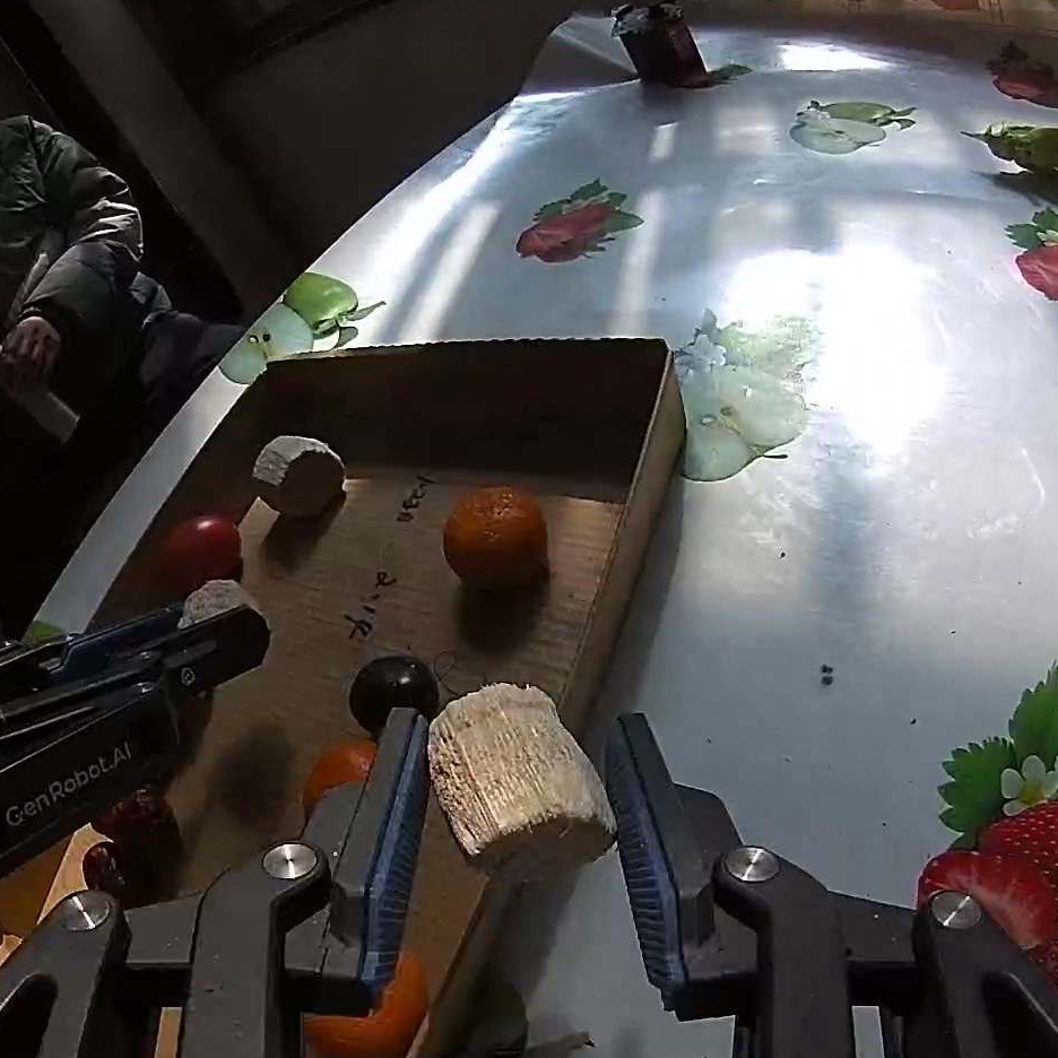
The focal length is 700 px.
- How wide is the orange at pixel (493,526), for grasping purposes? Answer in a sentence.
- The real-world width of the orange at pixel (493,526) is close to 3.2 cm.
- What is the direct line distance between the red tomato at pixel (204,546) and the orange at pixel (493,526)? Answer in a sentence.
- The red tomato at pixel (204,546) and the orange at pixel (493,526) are 13.7 cm apart.
